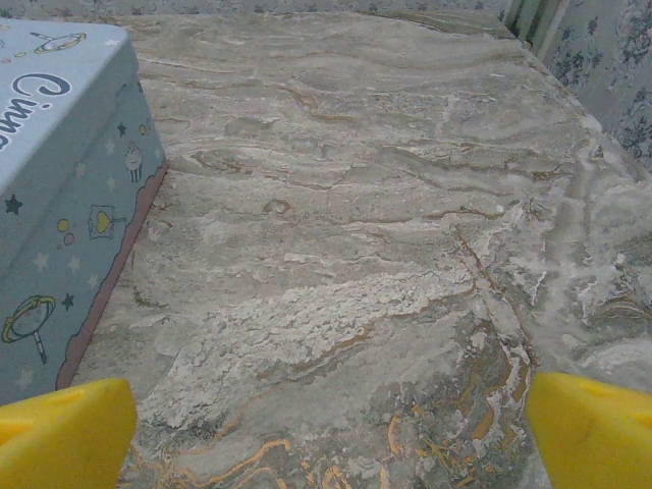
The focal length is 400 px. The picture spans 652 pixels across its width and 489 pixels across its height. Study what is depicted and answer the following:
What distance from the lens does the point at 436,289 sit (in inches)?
7.35

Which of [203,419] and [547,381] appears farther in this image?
[203,419]

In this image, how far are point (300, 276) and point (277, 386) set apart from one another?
0.174ft

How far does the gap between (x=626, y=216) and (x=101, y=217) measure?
0.271 m

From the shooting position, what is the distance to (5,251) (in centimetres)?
11.8

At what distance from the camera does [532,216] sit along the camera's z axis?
0.220 meters

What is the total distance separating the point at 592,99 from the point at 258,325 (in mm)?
377

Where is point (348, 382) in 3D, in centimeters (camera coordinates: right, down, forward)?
(0.9, 5.5, 15.8)

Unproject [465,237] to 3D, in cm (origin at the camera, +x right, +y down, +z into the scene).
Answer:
(7.2, -0.4, 20.8)

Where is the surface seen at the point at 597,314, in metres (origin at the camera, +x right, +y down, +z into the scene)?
(0.124, 0.032, 0.181)

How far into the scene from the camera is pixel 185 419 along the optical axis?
14.7 cm

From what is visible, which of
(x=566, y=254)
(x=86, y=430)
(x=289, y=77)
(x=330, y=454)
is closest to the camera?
(x=86, y=430)

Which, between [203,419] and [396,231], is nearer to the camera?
[203,419]

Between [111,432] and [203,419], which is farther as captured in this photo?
[203,419]

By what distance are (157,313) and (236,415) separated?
2.31 inches

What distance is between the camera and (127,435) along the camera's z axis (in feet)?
0.264

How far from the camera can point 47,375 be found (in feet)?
0.462

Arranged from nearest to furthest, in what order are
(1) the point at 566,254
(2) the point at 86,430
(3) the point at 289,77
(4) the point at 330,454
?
(2) the point at 86,430
(4) the point at 330,454
(1) the point at 566,254
(3) the point at 289,77

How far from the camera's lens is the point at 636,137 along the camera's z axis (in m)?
0.326

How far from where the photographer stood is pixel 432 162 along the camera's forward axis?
0.246 metres

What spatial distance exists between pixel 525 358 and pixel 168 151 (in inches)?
8.81

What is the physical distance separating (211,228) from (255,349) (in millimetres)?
73

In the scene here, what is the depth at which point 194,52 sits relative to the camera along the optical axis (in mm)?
327
